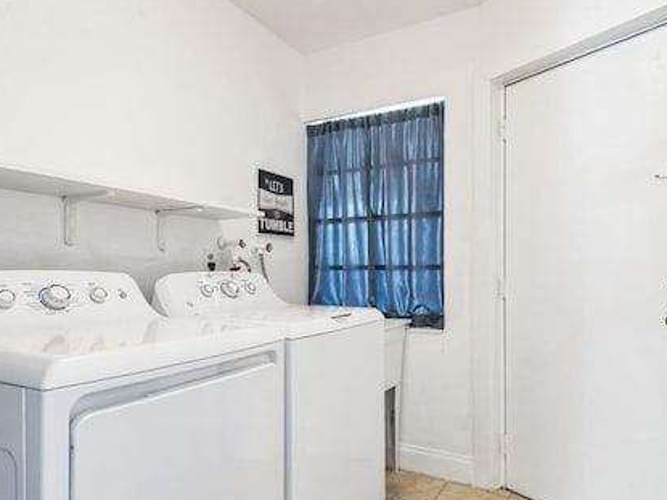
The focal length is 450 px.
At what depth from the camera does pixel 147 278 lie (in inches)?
74.9

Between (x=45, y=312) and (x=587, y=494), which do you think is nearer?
(x=45, y=312)

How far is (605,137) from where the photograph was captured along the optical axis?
1.92 meters

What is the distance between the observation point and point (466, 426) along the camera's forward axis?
7.57 ft

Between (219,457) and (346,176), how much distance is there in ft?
6.37

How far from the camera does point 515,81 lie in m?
2.30

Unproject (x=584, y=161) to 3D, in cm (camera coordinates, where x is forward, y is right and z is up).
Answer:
(199, 111, 39)

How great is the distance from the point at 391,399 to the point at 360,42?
6.96 feet

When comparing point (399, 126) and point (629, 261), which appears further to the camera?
point (399, 126)

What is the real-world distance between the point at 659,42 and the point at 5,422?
2.38m

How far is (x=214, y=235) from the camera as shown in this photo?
2234 mm

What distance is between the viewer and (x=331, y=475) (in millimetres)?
1491

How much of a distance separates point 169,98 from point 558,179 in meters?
1.81

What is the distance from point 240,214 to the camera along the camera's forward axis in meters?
2.05

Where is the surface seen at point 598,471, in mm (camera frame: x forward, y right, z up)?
(1861, 1143, -959)

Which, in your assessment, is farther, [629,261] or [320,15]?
[320,15]

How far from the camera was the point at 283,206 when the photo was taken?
2658 millimetres

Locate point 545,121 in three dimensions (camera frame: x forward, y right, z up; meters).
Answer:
(2.15, 1.01, 0.61)

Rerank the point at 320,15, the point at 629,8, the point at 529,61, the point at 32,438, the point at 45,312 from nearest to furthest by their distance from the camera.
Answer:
1. the point at 32,438
2. the point at 45,312
3. the point at 629,8
4. the point at 529,61
5. the point at 320,15

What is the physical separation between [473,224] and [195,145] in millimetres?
1443

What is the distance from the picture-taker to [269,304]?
2.07 meters

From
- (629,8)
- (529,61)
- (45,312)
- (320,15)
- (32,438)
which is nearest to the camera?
(32,438)

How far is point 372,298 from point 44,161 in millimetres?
1713
